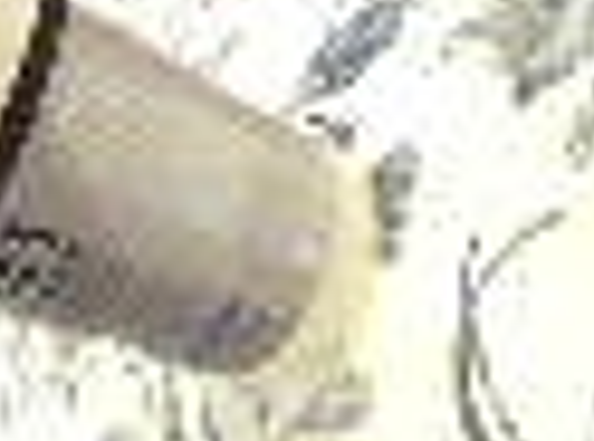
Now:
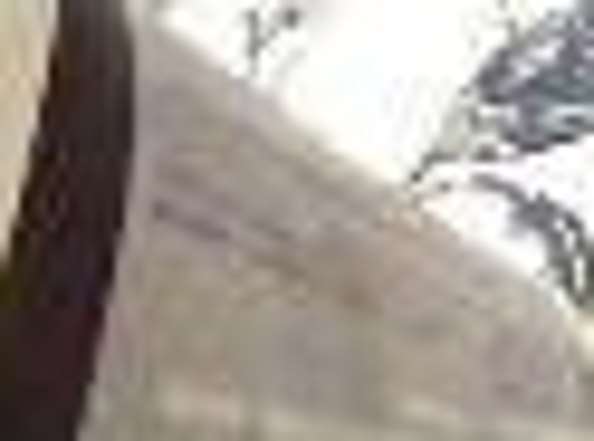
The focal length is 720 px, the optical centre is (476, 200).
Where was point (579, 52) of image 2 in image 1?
[358, 35]
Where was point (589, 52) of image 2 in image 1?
[363, 34]
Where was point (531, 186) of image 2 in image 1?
[330, 115]
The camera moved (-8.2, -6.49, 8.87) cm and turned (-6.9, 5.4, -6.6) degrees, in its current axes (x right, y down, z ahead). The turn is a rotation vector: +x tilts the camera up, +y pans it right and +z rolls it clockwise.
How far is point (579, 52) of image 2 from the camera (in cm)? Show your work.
In image 1: (358, 35)
Lens distortion: small
Corrected for the turn = (358, 35) rotated by (6.9, -5.4, 6.6) degrees = (308, -81)
Disparity in x = 308 - 579 = -271 px
Pixels from centre = 308 - 476 = -168 px
Depth = (focal length × move right - pixels from centre × move ahead) / disparity = (720 × (-8.2) - (-168) × 8.87) / (-271) = (-5904 - (-1490.16)) / (-271) = -4413.84 / (-271) = 16.3 cm
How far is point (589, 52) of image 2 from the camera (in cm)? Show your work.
In image 1: (363, 34)
Lens distortion: small
Corrected for the turn = (363, 34) rotated by (6.9, -5.4, 6.6) degrees = (313, -81)
Disparity in x = 313 - 589 = -276 px
Pixels from centre = 313 - 476 = -163 px
Depth = (focal length × move right - pixels from centre × move ahead) / disparity = (720 × (-8.2) - (-163) × 8.87) / (-276) = (-5904 - (-1445.81)) / (-276) = -4458.19 / (-276) = 16.2 cm
